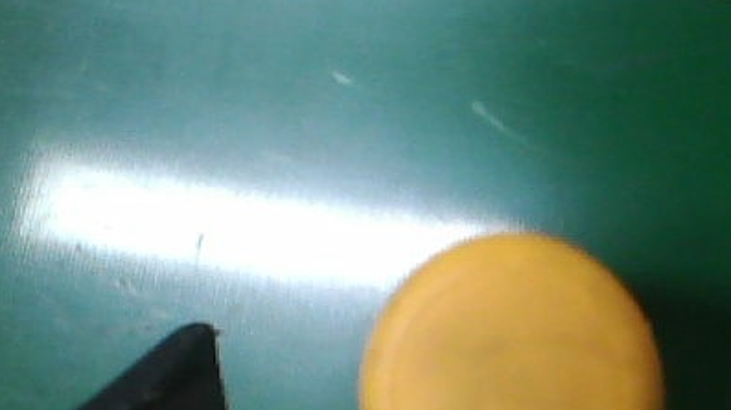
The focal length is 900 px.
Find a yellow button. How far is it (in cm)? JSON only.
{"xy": [512, 377], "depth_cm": 11.2}
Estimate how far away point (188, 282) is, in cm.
19.1
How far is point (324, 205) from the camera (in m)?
0.19
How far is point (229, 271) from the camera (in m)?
0.19
